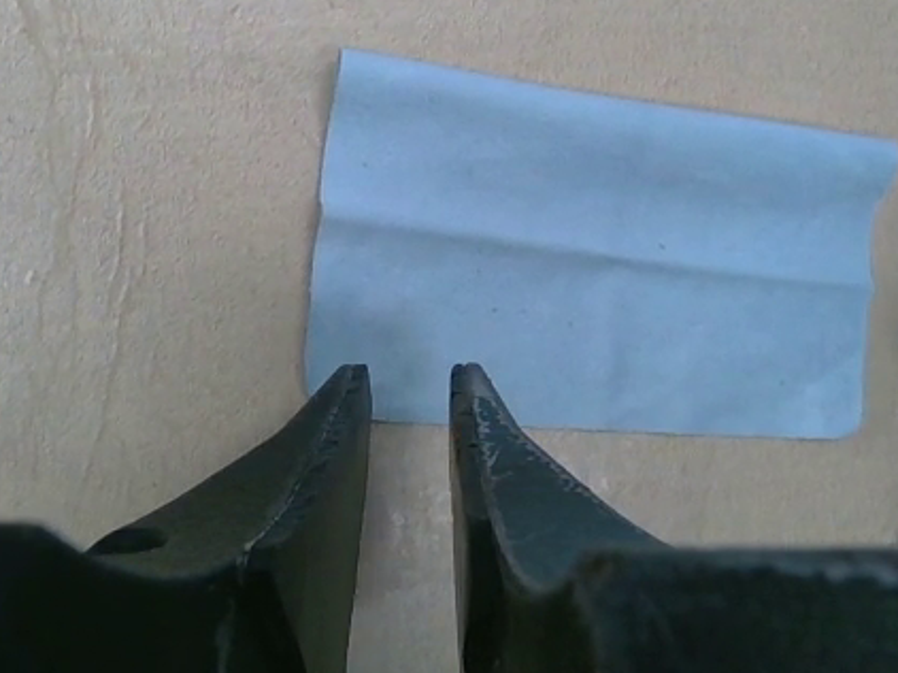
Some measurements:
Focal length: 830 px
* **lateral gap from the gripper to the light blue cloth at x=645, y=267:** 50 mm right
* **end effector approach distance the light blue cloth:** 37 mm
